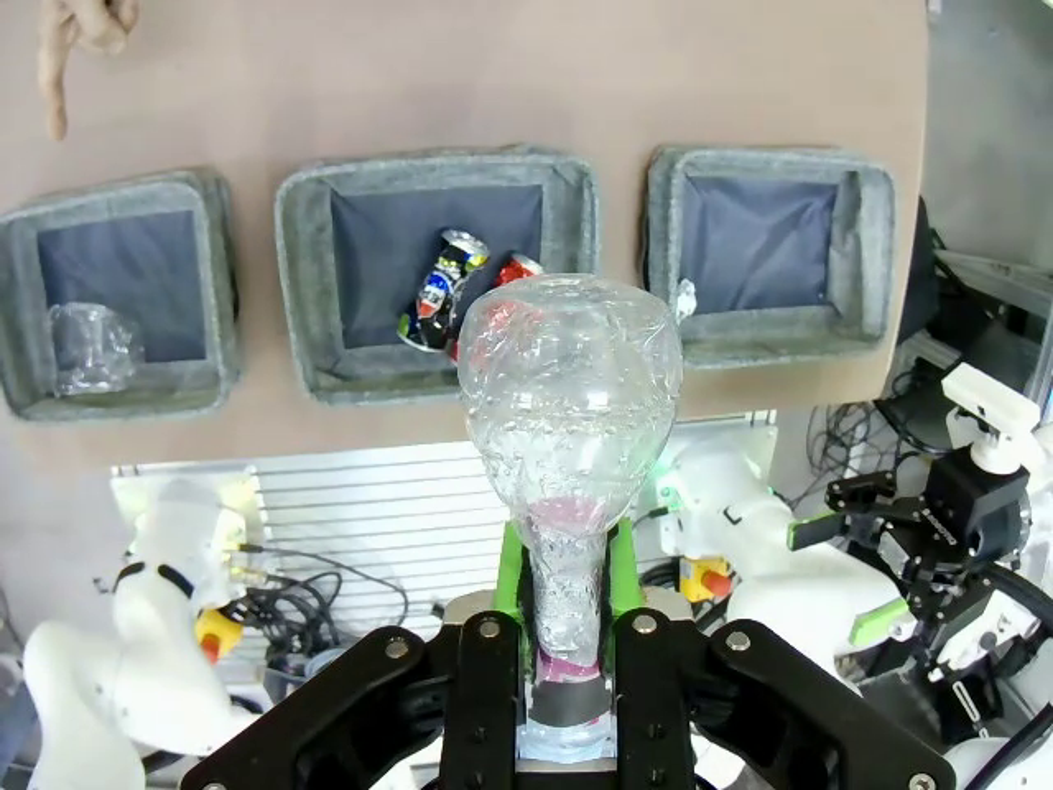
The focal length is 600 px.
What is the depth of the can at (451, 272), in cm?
56.7
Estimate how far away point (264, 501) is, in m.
0.811
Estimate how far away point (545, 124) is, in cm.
54.5
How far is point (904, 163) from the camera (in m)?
0.631
